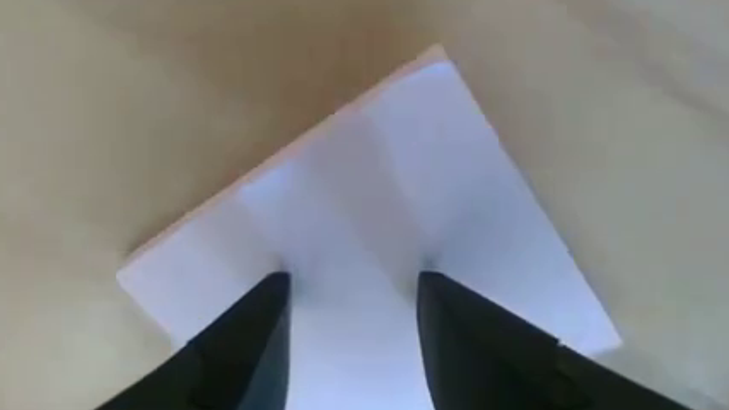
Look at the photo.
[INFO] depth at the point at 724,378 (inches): 5.2
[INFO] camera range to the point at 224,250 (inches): 4.1
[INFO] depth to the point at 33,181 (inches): 3.8
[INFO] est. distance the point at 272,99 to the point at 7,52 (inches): 1.8
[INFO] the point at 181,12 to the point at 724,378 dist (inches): 5.5
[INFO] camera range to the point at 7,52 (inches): 3.3
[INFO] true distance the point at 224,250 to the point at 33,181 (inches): 1.5
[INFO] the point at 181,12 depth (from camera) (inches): 3.3
